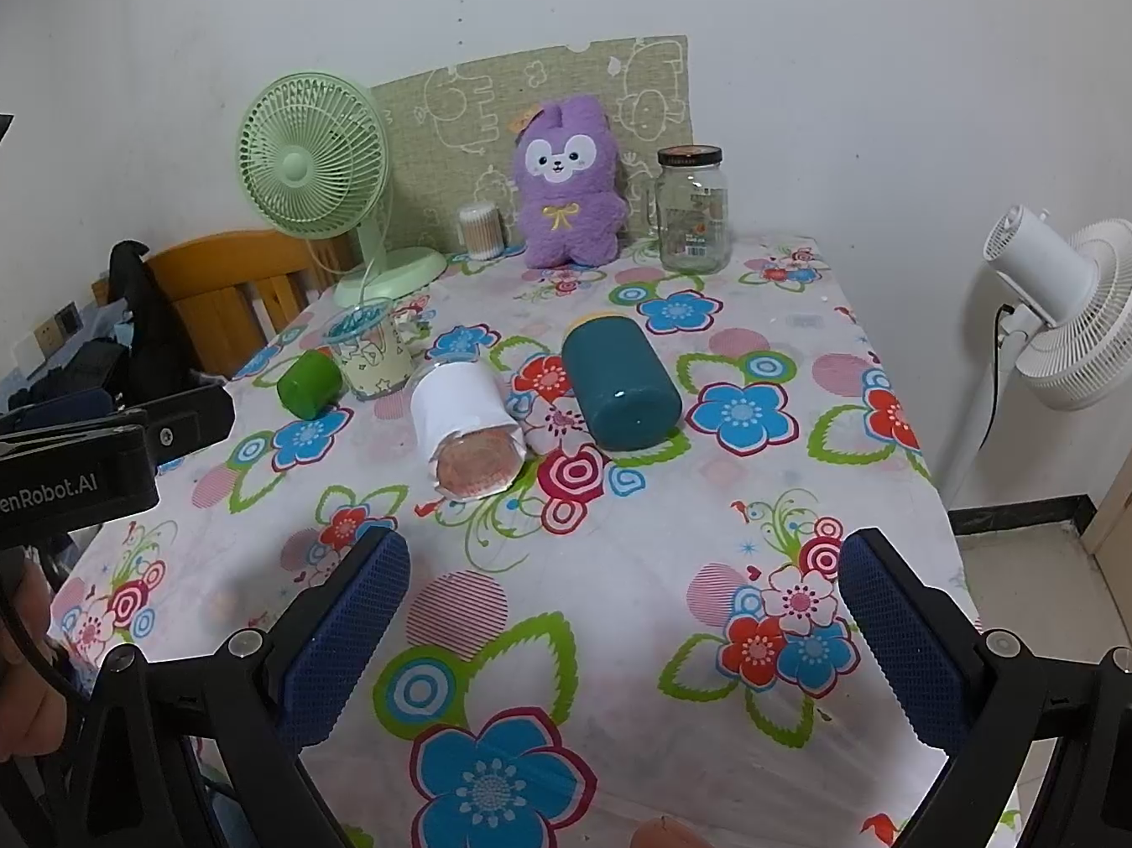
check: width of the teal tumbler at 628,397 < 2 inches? No.
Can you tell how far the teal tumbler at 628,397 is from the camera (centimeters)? 32.3 centimeters.
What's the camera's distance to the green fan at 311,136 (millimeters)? 457 millimeters.
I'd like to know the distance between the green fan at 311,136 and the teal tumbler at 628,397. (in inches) 18.8 inches.
